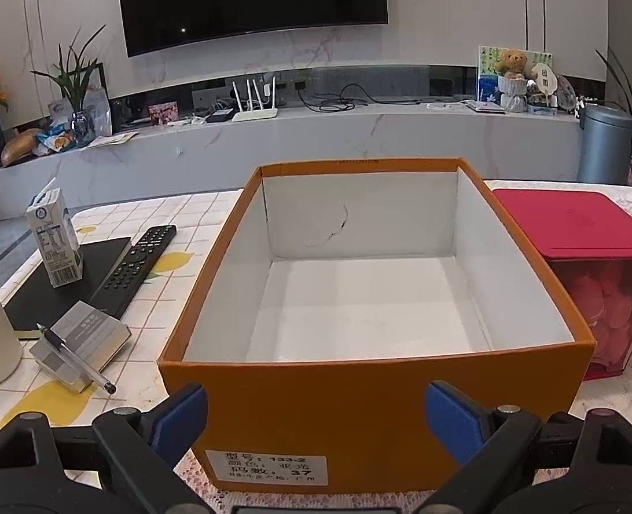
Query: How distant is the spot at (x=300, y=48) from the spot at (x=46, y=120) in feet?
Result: 4.4 feet
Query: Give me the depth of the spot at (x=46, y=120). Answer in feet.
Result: 6.0 feet
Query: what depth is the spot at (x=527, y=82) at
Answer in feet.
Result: 5.3 feet
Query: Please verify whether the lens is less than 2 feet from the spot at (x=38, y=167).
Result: no
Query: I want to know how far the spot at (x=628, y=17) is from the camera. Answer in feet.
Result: 4.8 feet
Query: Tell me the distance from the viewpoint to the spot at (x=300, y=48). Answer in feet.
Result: 5.6 feet
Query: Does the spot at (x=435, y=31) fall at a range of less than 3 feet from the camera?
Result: no
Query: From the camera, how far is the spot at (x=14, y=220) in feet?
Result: 6.0 feet
